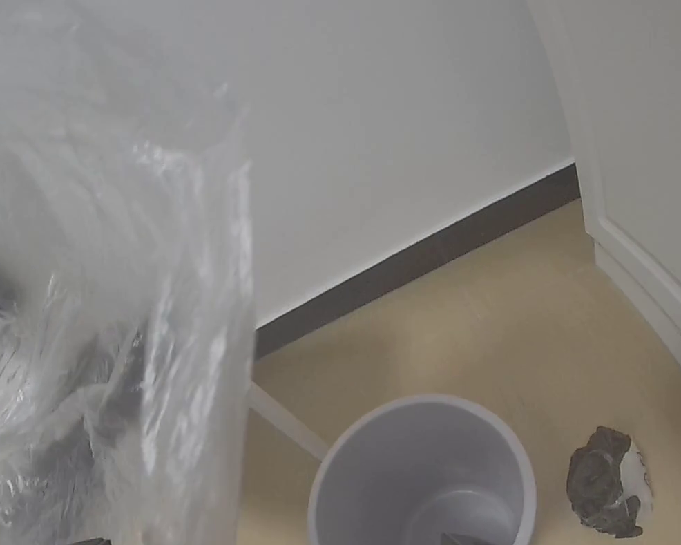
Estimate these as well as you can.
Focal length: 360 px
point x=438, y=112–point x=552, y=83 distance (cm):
26
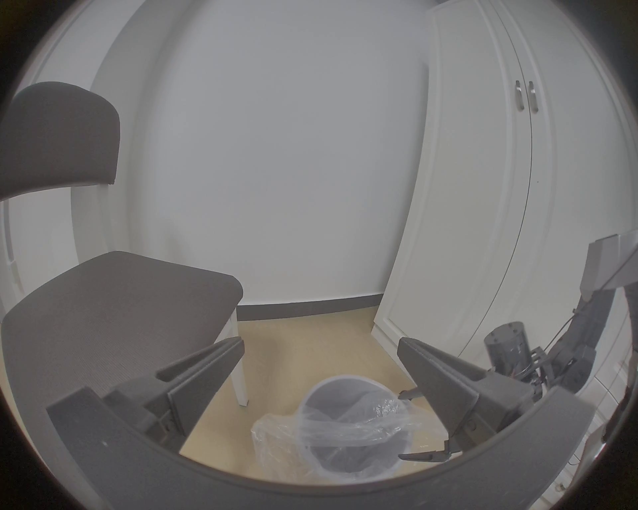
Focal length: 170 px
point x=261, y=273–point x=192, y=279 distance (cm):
47
